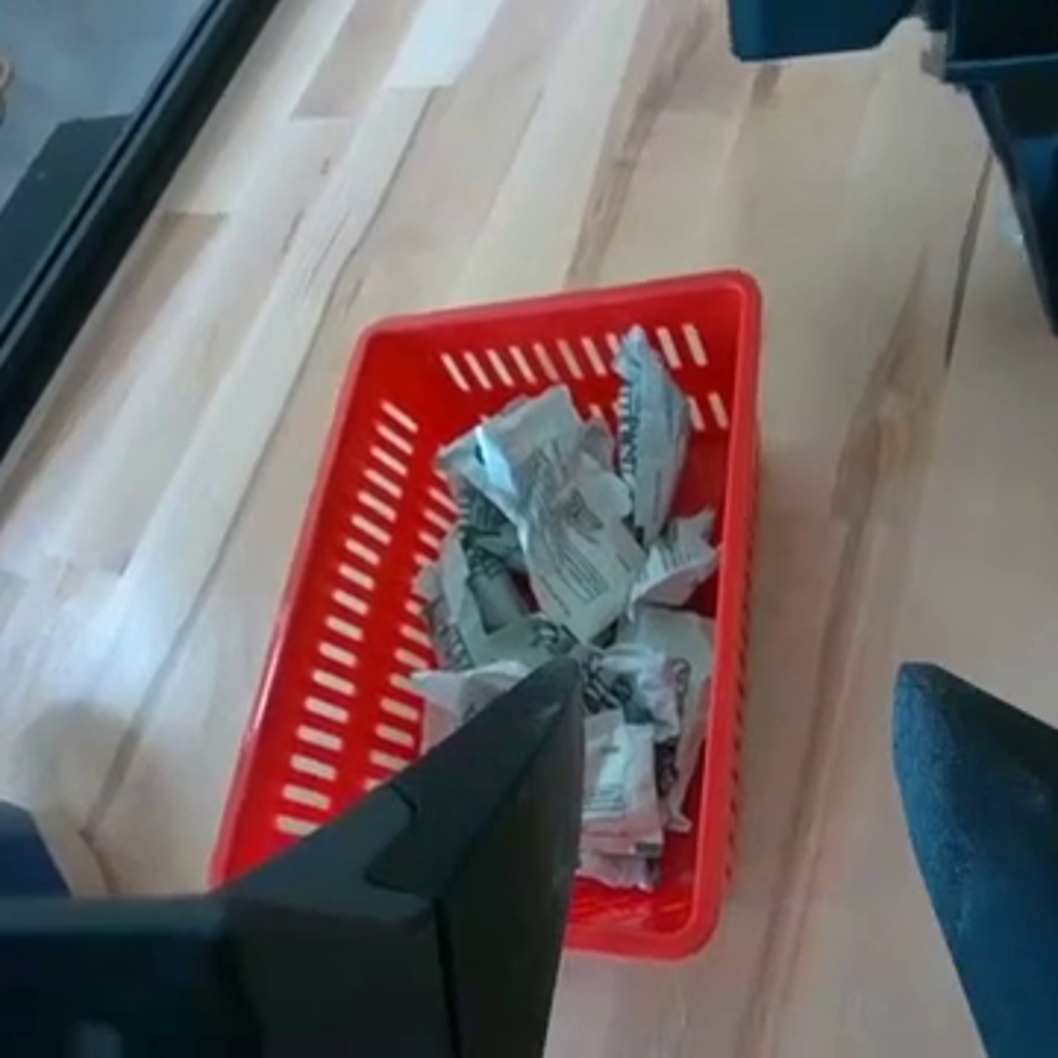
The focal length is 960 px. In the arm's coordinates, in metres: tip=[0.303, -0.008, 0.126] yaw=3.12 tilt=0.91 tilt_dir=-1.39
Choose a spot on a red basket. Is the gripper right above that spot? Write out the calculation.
Red basket: at (448, 365)
Spot straight below the gripper: (844, 897)
Offset right in the picture ≈ -0.091 m
Offset up in the picture ≈ 0.137 m
Picture right, in the arm's axes = (cos(yaw), sin(yaw)) = (cos(3.12), sin(3.12)) = (-1.000, 0.022)
Picture up, in the arm's axes = (-sin(yaw), cos(yaw)) = (-0.022, -1.000)
Move = offset right × picture right + offset up × picture up = -0.091 × (-1.000, 0.022) + 0.137 × (-0.022, -1.000) = (0.088, -0.139) m
New position = tip + move = (0.303, -0.008) + (0.088, -0.139) = (0.391, -0.147) m
Distance to move = √(0.088² + (-0.139)²) = 0.165 m
Lined up (within 0.02 m)? 0.165 ≥ 0.02, so no
